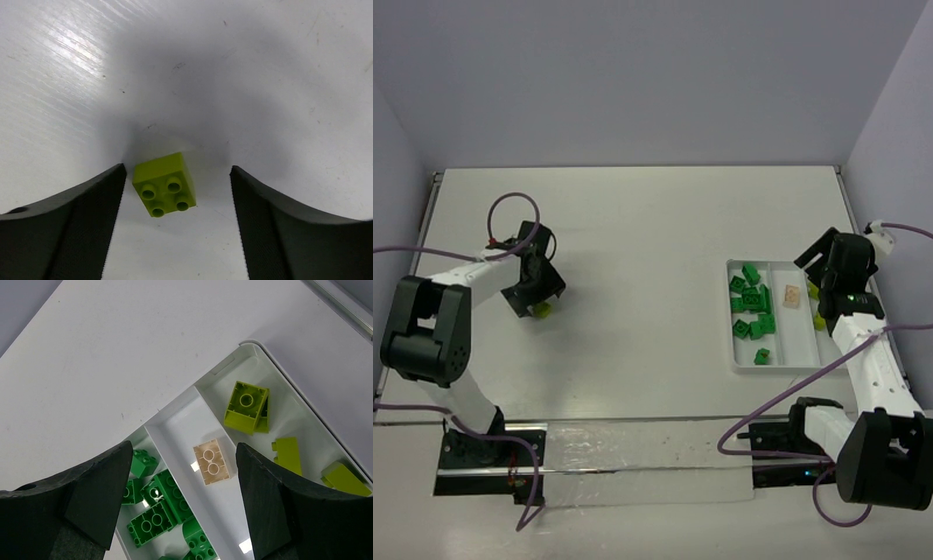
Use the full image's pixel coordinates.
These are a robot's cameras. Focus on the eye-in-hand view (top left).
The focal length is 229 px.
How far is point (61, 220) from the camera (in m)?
0.076
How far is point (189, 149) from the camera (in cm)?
14.6
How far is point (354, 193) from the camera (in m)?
0.173
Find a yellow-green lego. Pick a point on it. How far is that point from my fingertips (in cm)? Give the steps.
Where the fingertips would meet: at (176, 168), depth ~ 14.9 cm
Yellow-green lego: at (164, 183), depth ~ 13.7 cm
Ahead = object depth - fingertip depth = 13.7 - 14.9 = -1.2 cm
Right of the fingertips ~ -0.7 cm
Down from the fingertips ~ 0.8 cm
Distance = sqrt(ahead**2 + right**2 + down**2) = sqrt((-1.2)**2 + (-0.7)**2 + 0.8**2) = 1.6 cm
